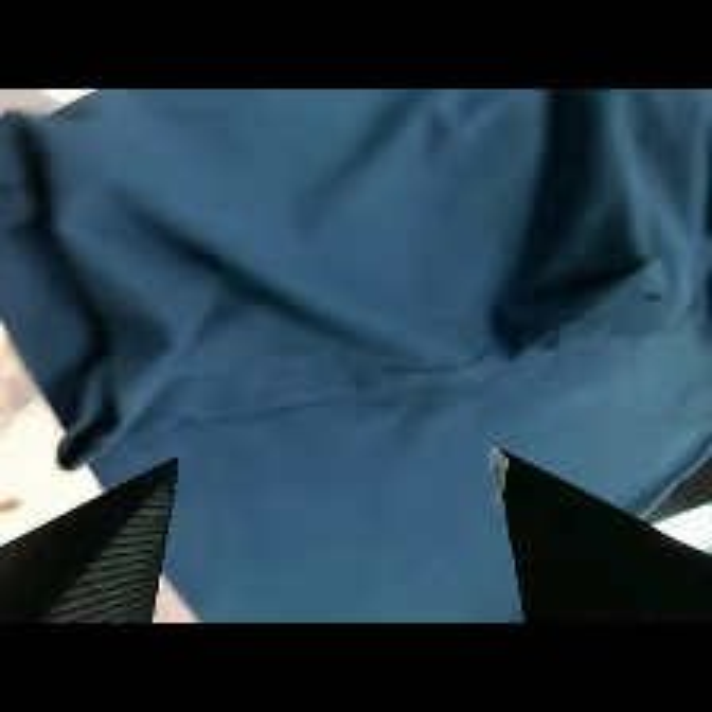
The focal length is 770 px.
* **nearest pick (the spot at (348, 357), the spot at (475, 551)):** spot at (348, 357)
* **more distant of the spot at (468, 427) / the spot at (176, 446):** spot at (468, 427)
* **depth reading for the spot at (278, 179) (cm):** 33
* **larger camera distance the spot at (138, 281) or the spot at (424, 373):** spot at (424, 373)
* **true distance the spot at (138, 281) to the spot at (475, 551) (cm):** 25
